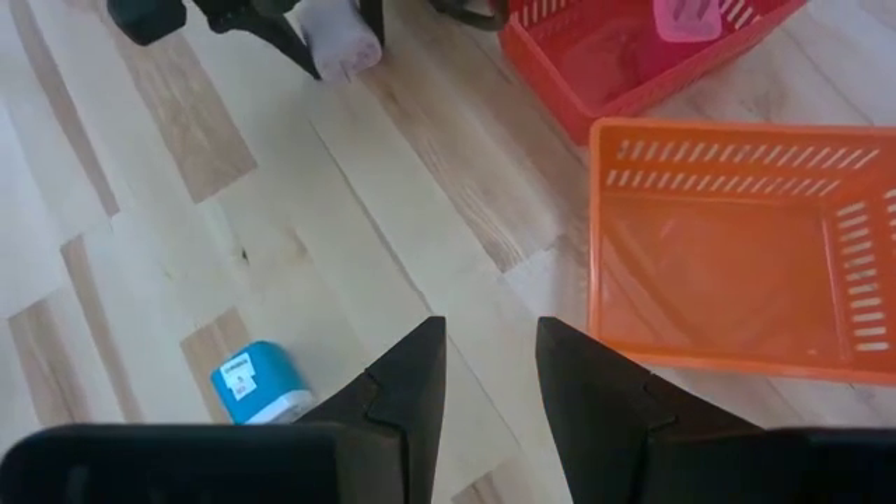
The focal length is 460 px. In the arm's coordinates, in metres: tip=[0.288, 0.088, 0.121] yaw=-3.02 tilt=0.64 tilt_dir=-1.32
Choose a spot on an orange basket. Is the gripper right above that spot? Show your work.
Orange basket: pixel (745, 210)
Going straight down, the gripper lands at: (494, 361)
Offset right in the picture ≈ 0.142 m
Offset up in the picture ≈ 0.082 m
Picture right, in the arm's axes = (cos(yaw), sin(yaw)) = (cos(-3.02), sin(-3.02)) = (-0.993, -0.121)
Picture up, in the arm's axes = (-sin(yaw), cos(yaw)) = (0.121, -0.993)
Move = offset right × picture right + offset up × picture up = 0.142 × (-0.993, -0.121) + 0.082 × (0.121, -0.993) = (-0.131, -0.099) m
New position = tip + move = (0.288, 0.088) + (-0.131, -0.099) = (0.157, -0.011) m
Distance to move = √((-0.131)² + (-0.099)²) = 0.164 m
Lined up (within 0.02 m)? 0.164 ≥ 0.02, so no
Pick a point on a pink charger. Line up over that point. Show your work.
Pink charger: pixel (676, 25)
Going straight down, the gripper lands at: (494, 361)
Offset right in the picture ≈ 0.103 m
Offset up in the picture ≈ 0.178 m
Picture right, in the arm's axes = (cos(yaw), sin(yaw)) = (cos(-3.02), sin(-3.02)) = (-0.993, -0.121)
Picture up, in the arm's axes = (-sin(yaw), cos(yaw)) = (0.121, -0.993)
Move = offset right × picture right + offset up × picture up = 0.103 × (-0.993, -0.121) + 0.178 × (0.121, -0.993) = (-0.081, -0.189) m
New position = tip + move = (0.288, 0.088) + (-0.081, -0.189) = (0.207, -0.101) m
Distance to move = √((-0.081)² + (-0.189)²) = 0.206 m
Lined up to begin with (within 0.02 m)? 0.206 ≥ 0.02, so no
